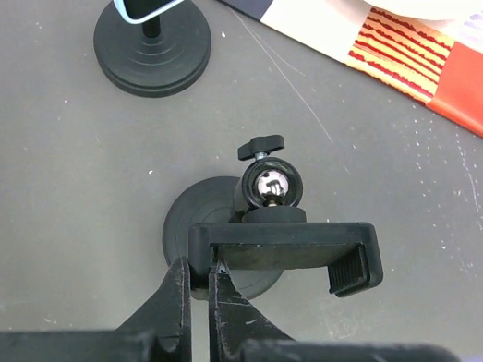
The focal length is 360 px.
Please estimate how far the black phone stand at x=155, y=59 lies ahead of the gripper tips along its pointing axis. Roughly 249 mm.
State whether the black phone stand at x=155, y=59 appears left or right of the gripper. Left.
